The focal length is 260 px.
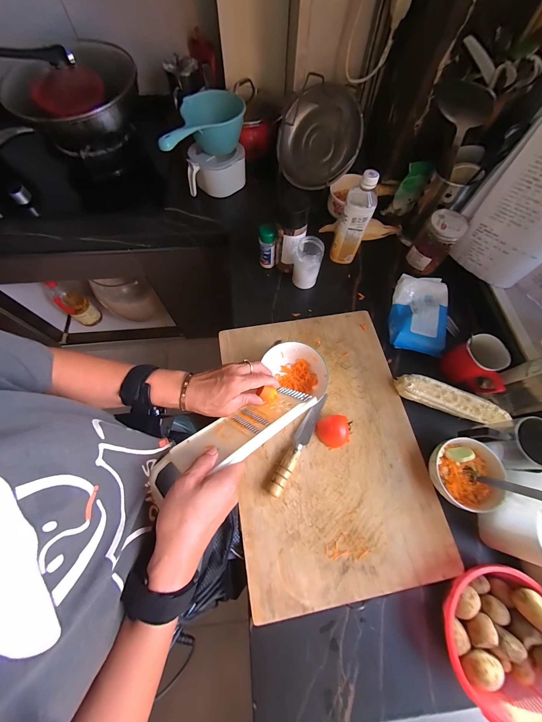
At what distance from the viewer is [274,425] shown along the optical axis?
13.64 inches

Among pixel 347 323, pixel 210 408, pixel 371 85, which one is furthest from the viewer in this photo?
pixel 371 85

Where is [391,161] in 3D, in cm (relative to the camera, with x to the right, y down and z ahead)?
(29.7, -49.3, 63.5)

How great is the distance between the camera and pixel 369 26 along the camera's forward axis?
556mm

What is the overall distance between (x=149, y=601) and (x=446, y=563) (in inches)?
17.62

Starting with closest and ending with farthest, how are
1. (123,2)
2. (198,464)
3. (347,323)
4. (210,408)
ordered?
(198,464), (210,408), (347,323), (123,2)

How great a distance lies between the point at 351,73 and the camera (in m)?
0.618

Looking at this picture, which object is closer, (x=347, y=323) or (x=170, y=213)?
(x=347, y=323)

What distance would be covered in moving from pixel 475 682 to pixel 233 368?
1.726ft

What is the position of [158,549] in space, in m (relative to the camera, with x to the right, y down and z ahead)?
(-0.103, 0.172, 0.234)

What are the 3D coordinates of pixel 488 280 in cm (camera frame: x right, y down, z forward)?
(48.8, -18.1, 57.8)

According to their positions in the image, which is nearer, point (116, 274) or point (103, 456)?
point (103, 456)

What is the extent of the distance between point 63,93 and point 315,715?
135.7 cm

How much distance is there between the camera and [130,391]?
0.321 metres

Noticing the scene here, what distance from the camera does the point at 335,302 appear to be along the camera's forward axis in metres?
0.616

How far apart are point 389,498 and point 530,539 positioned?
180 millimetres

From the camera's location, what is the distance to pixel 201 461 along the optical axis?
291 mm

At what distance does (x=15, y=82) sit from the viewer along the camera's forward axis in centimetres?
62.4

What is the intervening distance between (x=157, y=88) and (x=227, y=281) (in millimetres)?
645

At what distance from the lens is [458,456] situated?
1.462 ft

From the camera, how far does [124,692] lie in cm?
20.5

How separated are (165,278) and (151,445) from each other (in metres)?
0.929

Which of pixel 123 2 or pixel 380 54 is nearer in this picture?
pixel 380 54
